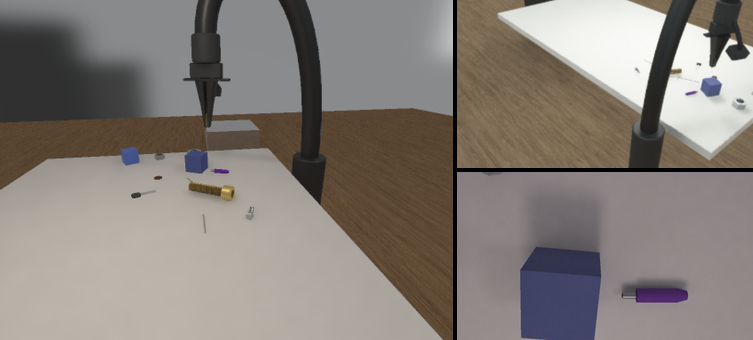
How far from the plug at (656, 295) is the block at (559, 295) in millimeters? 76 mm
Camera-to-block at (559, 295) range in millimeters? 152 mm
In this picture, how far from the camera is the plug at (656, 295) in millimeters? 194 mm
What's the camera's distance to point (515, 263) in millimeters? 192 mm
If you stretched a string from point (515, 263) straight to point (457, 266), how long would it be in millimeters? 42 mm
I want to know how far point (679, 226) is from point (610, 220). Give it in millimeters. 48 mm
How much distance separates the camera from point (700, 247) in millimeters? 194 mm
